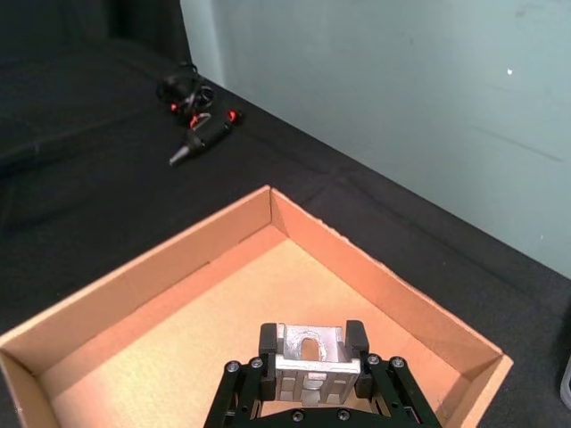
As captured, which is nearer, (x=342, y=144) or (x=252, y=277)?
(x=252, y=277)

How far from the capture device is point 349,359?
146 millimetres

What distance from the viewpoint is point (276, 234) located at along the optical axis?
0.30 meters

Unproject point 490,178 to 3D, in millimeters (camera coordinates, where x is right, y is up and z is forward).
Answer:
(329, 58, 559)

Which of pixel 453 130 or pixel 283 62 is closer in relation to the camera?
pixel 453 130

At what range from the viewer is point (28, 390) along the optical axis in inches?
7.41

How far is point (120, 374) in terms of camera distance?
0.708 ft

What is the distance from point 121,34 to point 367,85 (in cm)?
51.0

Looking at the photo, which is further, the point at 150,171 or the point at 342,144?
the point at 342,144

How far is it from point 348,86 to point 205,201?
467 mm

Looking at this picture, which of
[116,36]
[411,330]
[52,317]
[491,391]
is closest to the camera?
[491,391]

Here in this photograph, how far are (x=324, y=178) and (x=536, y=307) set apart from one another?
207mm

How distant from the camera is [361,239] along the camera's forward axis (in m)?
0.30

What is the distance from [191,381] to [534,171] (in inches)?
21.05

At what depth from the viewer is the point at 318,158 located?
0.39 meters

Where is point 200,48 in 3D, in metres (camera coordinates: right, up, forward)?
(-0.230, 0.451, 0.947)

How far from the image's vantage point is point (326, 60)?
27.40 inches

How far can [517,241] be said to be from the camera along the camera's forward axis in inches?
22.65

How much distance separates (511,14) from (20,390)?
0.60m

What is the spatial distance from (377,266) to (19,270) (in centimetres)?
27.3

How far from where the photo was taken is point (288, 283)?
0.876 ft

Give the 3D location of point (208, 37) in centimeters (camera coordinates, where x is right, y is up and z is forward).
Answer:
(-20.6, 47.5, 93.6)

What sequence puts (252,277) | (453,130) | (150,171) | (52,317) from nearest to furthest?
(52,317) → (252,277) → (150,171) → (453,130)
